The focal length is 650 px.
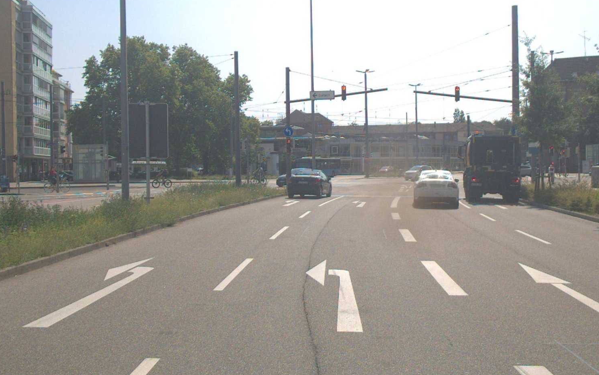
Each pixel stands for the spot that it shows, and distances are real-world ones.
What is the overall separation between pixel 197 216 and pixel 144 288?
11.4m

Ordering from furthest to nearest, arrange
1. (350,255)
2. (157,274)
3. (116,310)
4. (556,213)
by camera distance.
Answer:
1. (556,213)
2. (350,255)
3. (157,274)
4. (116,310)

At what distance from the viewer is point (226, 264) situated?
34.1ft

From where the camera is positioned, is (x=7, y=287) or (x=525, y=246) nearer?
(x=7, y=287)

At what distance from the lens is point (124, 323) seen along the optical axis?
651cm

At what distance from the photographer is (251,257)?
11339mm

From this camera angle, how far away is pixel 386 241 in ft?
45.2

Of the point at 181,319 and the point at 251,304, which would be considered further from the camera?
the point at 251,304

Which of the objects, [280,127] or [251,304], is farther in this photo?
[280,127]

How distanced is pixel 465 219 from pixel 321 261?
1028cm

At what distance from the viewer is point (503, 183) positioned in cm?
3086

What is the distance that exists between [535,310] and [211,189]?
2299 cm

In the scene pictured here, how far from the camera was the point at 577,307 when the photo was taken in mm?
7434

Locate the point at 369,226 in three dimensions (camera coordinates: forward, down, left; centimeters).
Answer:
(1724, 99, -186)

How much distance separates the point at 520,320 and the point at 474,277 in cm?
275

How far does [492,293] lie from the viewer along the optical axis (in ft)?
26.9

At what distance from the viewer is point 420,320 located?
6.62m

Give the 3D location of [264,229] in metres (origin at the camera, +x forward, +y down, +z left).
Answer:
(16.26, 0.98, 0.86)

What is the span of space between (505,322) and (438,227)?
1073cm

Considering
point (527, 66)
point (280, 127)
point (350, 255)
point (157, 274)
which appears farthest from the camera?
point (280, 127)

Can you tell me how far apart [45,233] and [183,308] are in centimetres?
607

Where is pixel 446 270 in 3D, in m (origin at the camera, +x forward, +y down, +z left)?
(10.09, 1.22, -2.29)

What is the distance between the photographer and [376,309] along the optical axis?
7.29m
